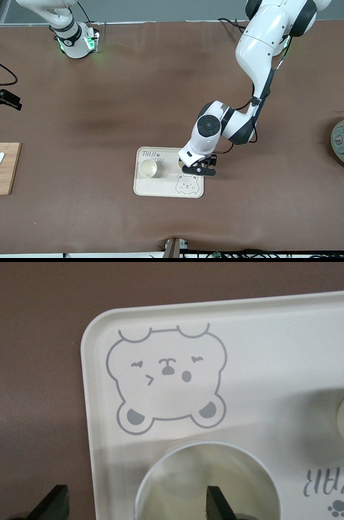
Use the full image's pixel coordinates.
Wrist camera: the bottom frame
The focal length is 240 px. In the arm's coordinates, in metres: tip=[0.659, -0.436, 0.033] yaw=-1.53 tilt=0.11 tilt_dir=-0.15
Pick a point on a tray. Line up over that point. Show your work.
Tray: pixel (272, 353)
Going straight down, the gripper lands at: (137, 498)
Error right in the picture ≈ 0.118 m
Error up in the picture ≈ 0.110 m
Picture right, in the arm's axes = (cos(yaw), sin(yaw)) = (cos(-1.53), sin(-1.53)) = (0.041, -0.999)
Picture up, in the arm's axes = (-sin(yaw), cos(yaw)) = (0.999, 0.041)
Move = error right * picture right + error up * picture up = 0.118 * (0.041, -0.999) + 0.110 * (0.999, 0.041) = (0.115, -0.113) m
Goal = tip + move = (0.659, -0.436) + (0.115, -0.113) = (0.774, -0.549) m
Distance to move = sqrt(0.115^2 + (-0.113)^2) = 0.161 m
Lined up to begin with (within 0.02 m)? 0.161 >= 0.02, so no
